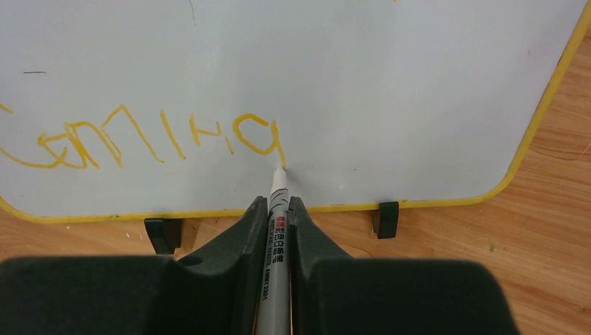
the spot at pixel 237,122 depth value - 7in.
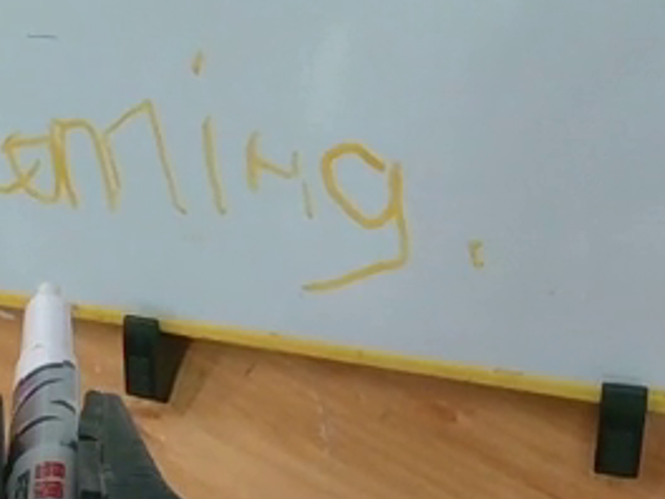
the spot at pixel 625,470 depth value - 14in.
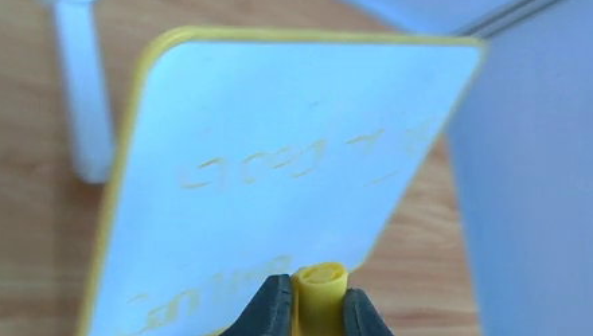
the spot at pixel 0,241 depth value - 17in.
